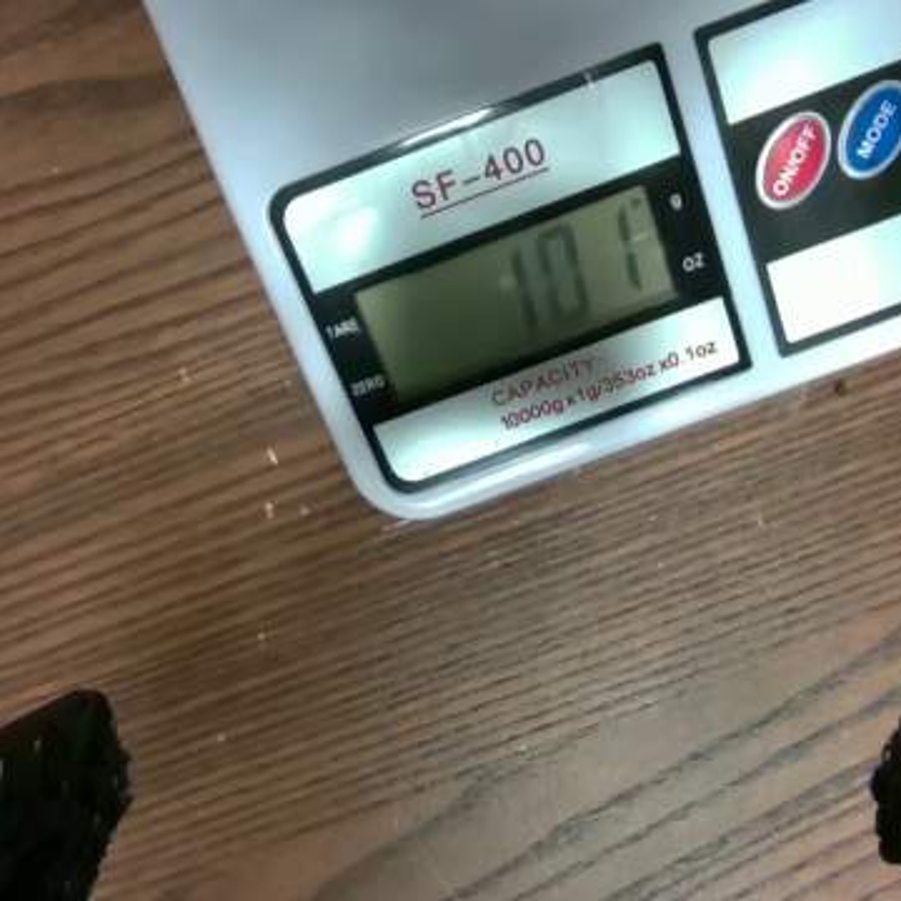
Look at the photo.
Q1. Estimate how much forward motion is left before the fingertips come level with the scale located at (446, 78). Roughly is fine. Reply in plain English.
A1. 7 centimeters or so.

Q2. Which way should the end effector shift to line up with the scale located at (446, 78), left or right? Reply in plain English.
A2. Left, no doubt.

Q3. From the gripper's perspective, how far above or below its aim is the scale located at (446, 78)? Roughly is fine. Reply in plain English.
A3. Nudge it 7 centimeters up.

